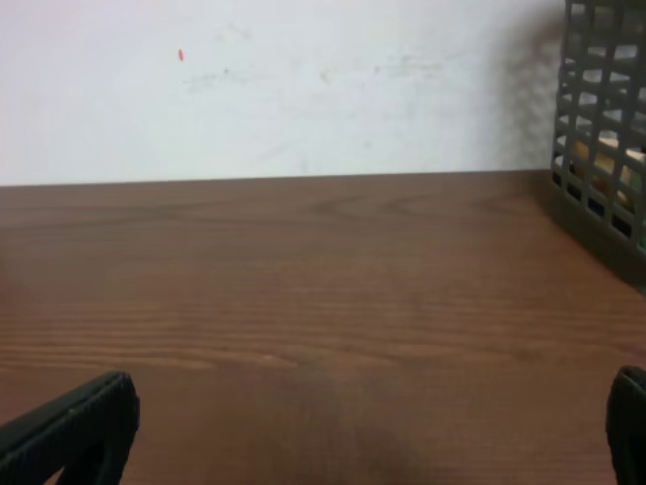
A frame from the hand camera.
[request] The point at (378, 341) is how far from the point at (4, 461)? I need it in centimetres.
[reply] Around 29 cm.
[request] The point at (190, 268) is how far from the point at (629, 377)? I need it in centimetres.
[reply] Around 41 cm.
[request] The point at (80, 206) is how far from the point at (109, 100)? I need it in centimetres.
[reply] Around 14 cm.
